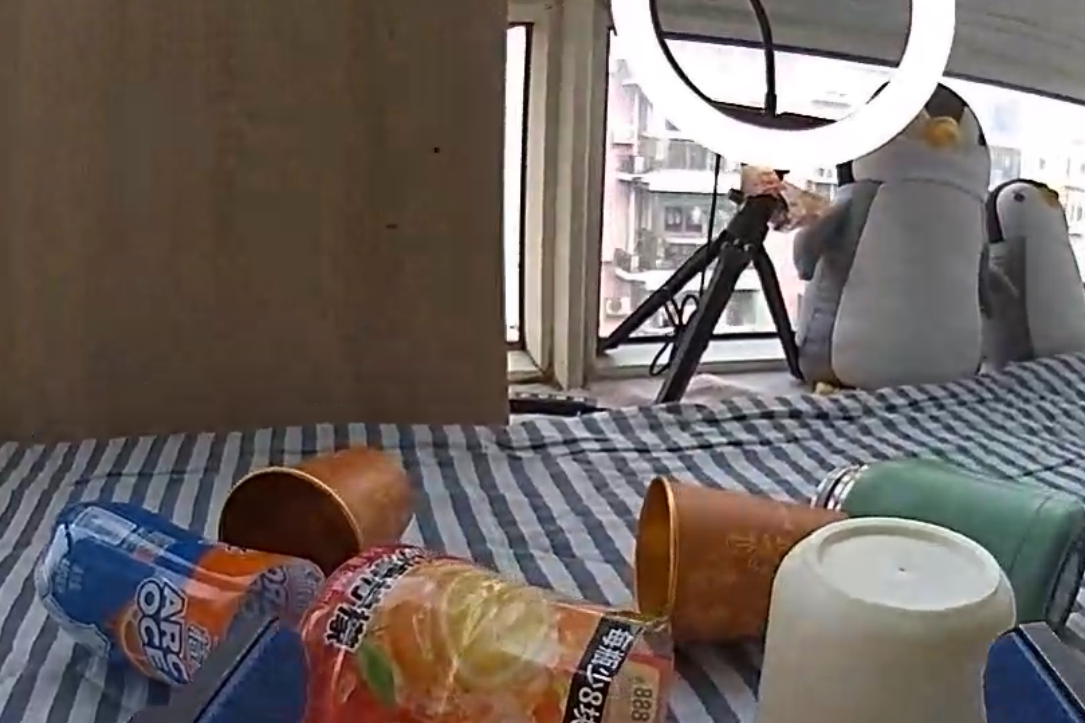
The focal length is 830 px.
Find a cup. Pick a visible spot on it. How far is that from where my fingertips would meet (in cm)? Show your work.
Where the fingertips would meet: at (647, 592), depth ≈ 13.1 cm
Cup: at (707, 547), depth ≈ 31.2 cm
Forward = object depth - fingertip depth = 31.2 - 13.1 = 18.1 cm
Right of the fingertips ≈ 2.3 cm
Down from the fingertips ≈ 3.1 cm
Total distance = sqrt(forward^2 + right^2 + down^2) = sqrt(18.1^2 + 2.3^2 + 3.1^2) = 18.5 cm
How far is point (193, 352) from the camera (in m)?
0.526
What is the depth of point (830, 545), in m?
0.232
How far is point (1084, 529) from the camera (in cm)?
31.3
